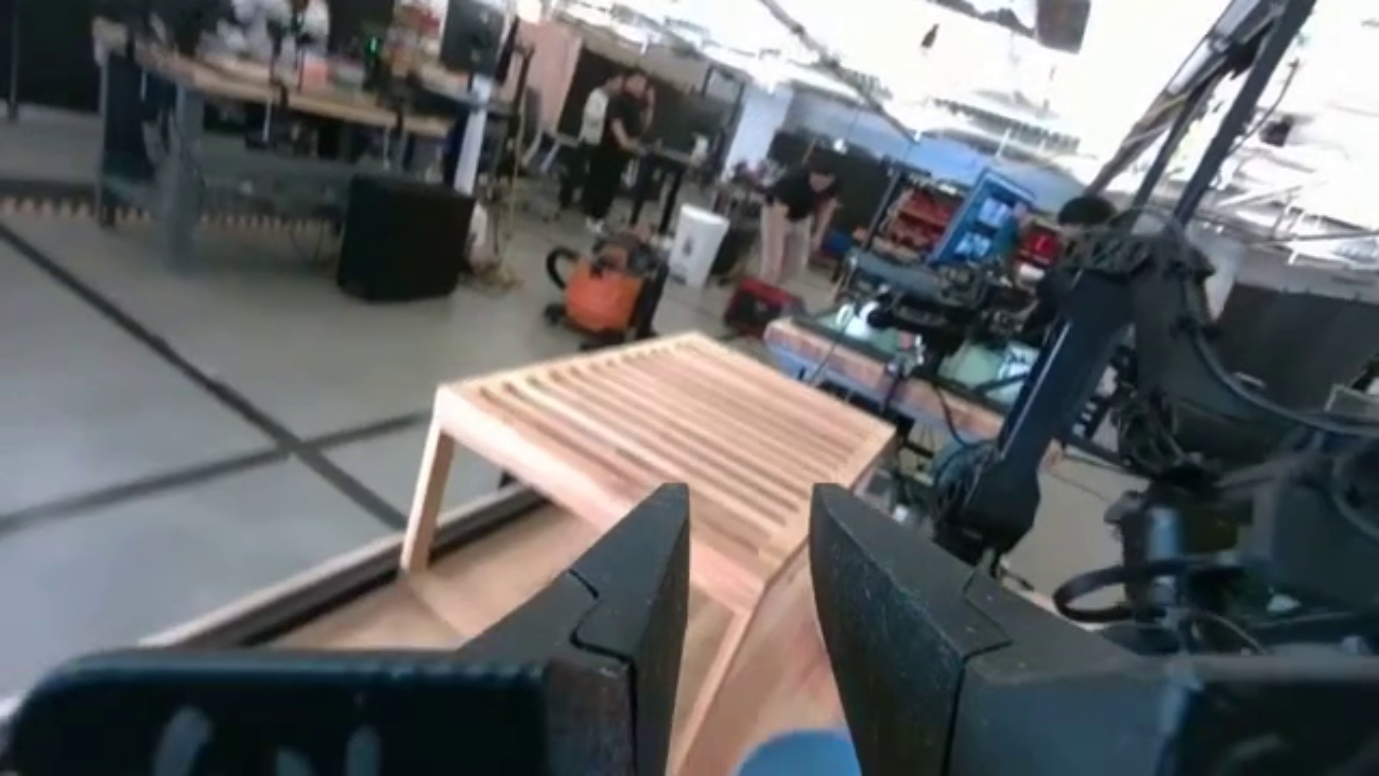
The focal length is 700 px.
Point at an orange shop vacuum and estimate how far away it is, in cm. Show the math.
Position in the image: (610, 281)
Edges: (565, 298), (665, 281)
Size in pixels = sqrt((665 - 565)**2 + (298 - 281)**2) = 101 px
Real size ~ 53.9 cm
Depth = focal length * real size / size in pixels = 700 * 53.9 / 101 = 373.6 cm
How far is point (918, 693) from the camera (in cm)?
6.8
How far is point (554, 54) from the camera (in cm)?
481.0
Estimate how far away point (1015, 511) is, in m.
0.702
